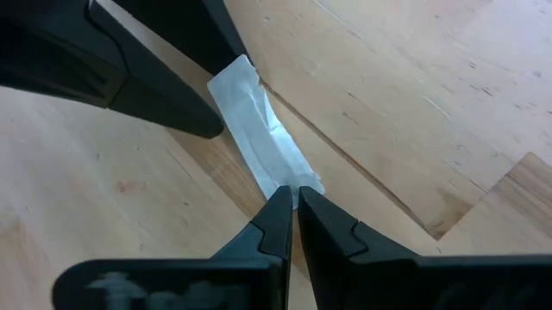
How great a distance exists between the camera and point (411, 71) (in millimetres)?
94

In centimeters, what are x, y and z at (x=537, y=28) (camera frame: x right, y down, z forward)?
(8.2, -3.9, 8.8)

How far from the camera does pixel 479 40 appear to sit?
9.1 centimetres

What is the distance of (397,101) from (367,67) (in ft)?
0.050

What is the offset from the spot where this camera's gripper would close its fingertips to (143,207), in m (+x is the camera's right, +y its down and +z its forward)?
(-0.062, 0.003, 0.001)

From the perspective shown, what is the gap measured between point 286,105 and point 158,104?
4.3cm

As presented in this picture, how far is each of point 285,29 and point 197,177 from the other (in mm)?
64

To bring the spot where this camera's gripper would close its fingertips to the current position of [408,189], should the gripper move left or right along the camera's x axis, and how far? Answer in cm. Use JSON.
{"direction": "right", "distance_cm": 3.3}

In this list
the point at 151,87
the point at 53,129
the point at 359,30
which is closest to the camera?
the point at 151,87

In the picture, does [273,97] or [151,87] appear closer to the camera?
[151,87]

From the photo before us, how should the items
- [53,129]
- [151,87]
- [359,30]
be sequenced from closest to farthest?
[151,87] < [359,30] < [53,129]

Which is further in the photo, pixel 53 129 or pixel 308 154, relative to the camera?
pixel 53 129

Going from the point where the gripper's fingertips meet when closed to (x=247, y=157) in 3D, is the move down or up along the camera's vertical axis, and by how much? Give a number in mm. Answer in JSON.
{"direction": "up", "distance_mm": 17}

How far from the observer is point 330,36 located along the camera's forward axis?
10.1 cm

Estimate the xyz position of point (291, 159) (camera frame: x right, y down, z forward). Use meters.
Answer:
(0.005, 0.002, 0.097)

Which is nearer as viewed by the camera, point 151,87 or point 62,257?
point 151,87

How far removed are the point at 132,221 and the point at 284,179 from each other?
6.4 centimetres

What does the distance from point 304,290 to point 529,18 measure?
0.375 ft

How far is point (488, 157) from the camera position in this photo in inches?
3.46

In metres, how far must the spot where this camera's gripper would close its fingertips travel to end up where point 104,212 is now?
0.080

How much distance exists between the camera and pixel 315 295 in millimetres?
88

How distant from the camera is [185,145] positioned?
0.109m

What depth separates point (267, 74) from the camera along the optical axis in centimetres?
10.4

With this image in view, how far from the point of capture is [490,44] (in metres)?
0.090

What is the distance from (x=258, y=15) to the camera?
0.349 feet

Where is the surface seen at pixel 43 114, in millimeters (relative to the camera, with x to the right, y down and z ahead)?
(-103, -18, 124)
